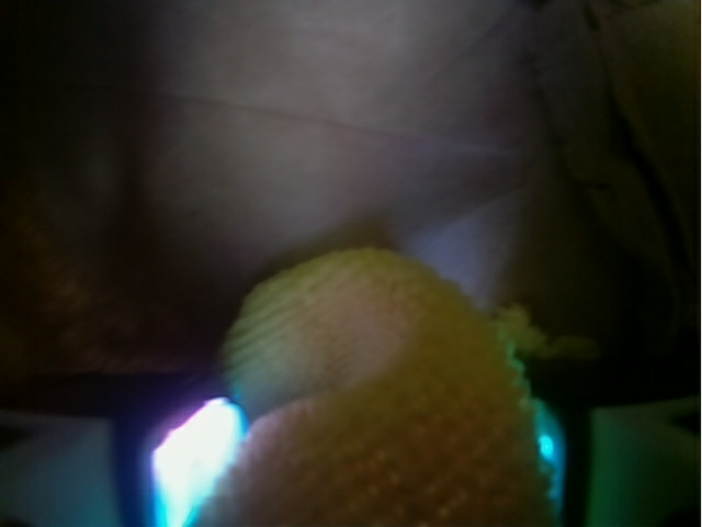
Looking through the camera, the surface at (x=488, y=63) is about 5 centimetres away.
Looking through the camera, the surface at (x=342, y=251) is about 6 centimetres away.
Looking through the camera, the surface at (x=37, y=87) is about 6 centimetres away.
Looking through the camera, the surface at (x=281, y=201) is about 6 centimetres away.
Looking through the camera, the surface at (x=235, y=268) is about 7 centimetres away.
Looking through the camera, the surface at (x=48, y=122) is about 7 centimetres away.
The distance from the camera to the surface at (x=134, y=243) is 7 centimetres.
